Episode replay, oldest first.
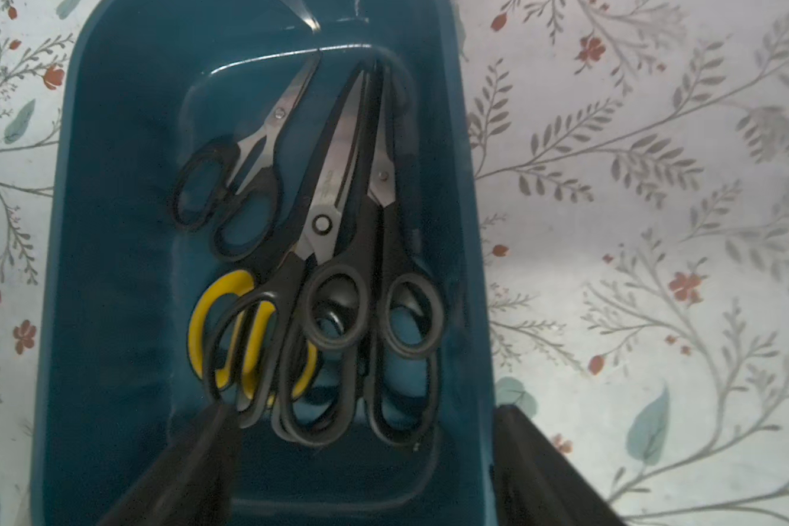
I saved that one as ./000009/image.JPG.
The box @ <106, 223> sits 15.7 centimetres from the gripper's fingertips.
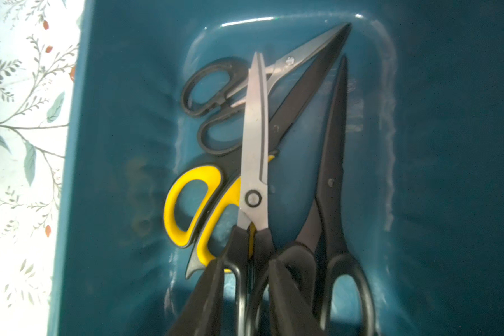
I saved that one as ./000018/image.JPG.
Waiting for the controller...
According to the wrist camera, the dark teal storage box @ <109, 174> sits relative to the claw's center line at 4.0 centimetres up.
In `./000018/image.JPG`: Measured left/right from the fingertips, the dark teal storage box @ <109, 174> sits 7.2 centimetres left.
